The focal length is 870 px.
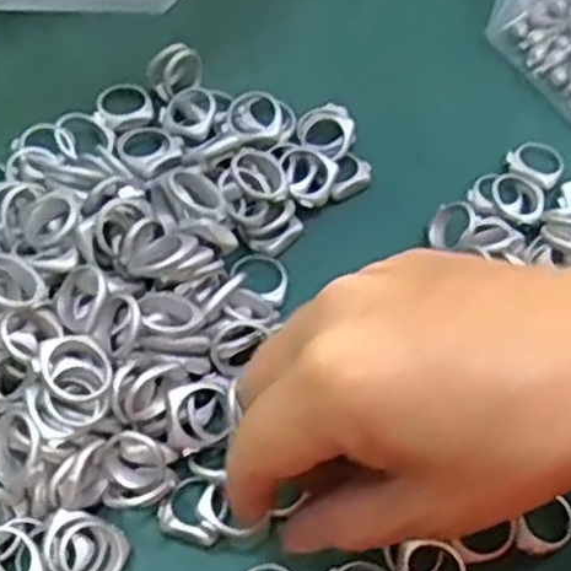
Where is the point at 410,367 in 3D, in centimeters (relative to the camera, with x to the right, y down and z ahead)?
(2.9, 1.9, 19.7)

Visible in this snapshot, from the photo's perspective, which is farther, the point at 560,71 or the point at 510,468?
the point at 560,71

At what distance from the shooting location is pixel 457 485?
200 mm

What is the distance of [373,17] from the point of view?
0.404 m

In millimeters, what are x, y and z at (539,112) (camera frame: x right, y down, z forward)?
(107, -72, 369)

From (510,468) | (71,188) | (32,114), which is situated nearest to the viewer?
(510,468)

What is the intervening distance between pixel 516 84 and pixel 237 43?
124 millimetres

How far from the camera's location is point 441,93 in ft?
1.233

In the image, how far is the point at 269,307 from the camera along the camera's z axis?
0.308m

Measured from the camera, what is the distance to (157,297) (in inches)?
11.64

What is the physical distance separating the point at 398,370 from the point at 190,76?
0.687ft

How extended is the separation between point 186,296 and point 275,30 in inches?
6.40

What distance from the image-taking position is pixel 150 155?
1.121 feet

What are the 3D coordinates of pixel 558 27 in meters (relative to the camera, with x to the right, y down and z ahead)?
(0.119, -0.112, 0.385)

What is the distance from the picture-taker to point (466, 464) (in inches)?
7.78

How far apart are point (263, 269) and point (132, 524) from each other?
104mm

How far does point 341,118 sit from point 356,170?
22mm

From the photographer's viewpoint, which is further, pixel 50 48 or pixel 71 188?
pixel 50 48

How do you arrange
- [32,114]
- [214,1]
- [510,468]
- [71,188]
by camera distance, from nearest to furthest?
[510,468]
[71,188]
[32,114]
[214,1]

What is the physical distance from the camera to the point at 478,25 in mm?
386

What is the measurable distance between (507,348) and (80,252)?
158mm

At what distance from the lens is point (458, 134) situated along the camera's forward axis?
371mm
